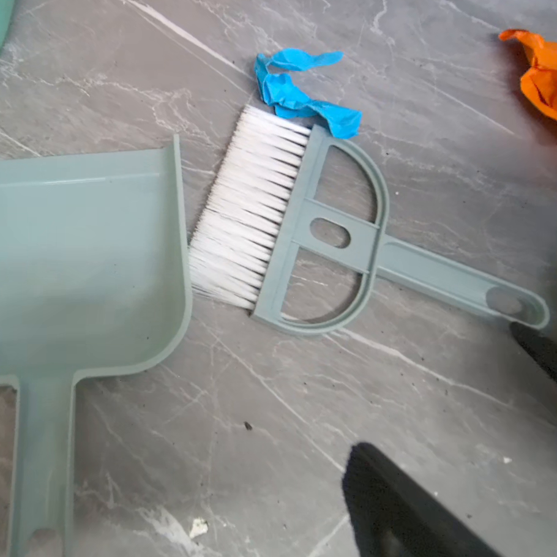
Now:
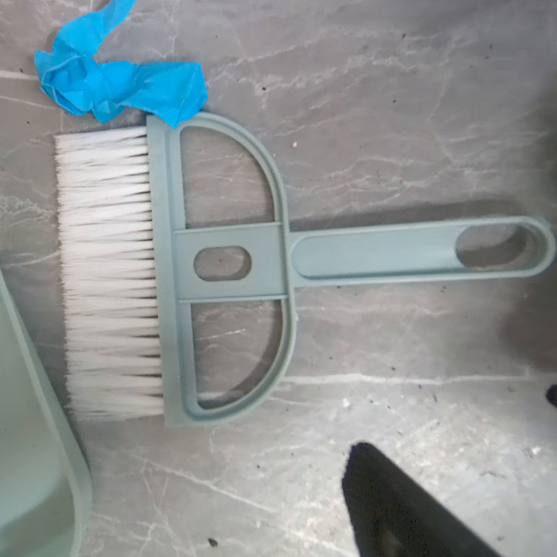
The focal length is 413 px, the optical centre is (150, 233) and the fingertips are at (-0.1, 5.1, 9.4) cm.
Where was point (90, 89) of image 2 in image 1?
[284, 91]
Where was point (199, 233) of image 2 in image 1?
[323, 207]
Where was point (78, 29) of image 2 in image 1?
[295, 54]
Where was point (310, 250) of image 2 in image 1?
[393, 253]
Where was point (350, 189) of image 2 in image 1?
[424, 235]
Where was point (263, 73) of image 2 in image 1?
[389, 146]
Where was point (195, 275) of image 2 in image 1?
[309, 231]
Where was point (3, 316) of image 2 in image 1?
[166, 186]
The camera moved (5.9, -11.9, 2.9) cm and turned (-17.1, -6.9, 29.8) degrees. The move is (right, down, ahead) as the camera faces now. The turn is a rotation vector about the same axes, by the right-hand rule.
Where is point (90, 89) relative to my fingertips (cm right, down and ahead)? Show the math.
In image 1: (284, 91)
Lens distortion: small
Without the rotation = (284, 91) rotated by (17.1, 6.9, -29.8) degrees = (224, -151)
Disparity in y = -151 - 89 = -240 px
Pixels from centre = -151 - 233 = -384 px
Depth = (focal length · move down - pixels from centre · move ahead) / disparity = (413 · (-11.9) - (-384) · 2.9) / (-240) = (-4914.7 - (-1113.6)) / (-240) = -3801.1 / (-240) = 15.8 cm
Right of the camera ≈ -2.3 cm
Down from the camera ≈ -5.2 cm
Offset = (right, down, depth) - fingertips = (-2.3, -5.2, 15.8) - (-0.1, 5.1, 9.4) = (-2.2, -10.3, 6.4) cm
Between the fingers? no
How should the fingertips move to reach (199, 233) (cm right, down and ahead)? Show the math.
In image 1: (323, 207)
Lens distortion: small
Without the rotation = (323, 207) rotated by (17.1, 6.9, -29.8) degrees = (327, -37)
Disparity in y = -37 - 233 = -270 px
Pixels from centre = -37 - 233 = -270 px
Depth = (focal length · move down - pixels from centre · move ahead) / disparity = (413 · (-11.9) - (-270) · 2.9) / (-270) = (-4914.7 - (-783)) / (-270) = -4131.7 / (-270) = 15.3 cm
Right of the camera = (x - centre x) · depth / focal length = (199 - 150) · 15.3 / 413 = 1.8 cm
Down from the camera = (y - centre y) · depth / focal length = (233 - 233) · 15.3 / 413 = 0.0 cm
Offset = (right, down, depth) - fingertips = (1.8, 0.0, 15.3) - (-0.1, 5.1, 9.4) = (1.9, -5.1, 5.9) cm
Between the fingers? no
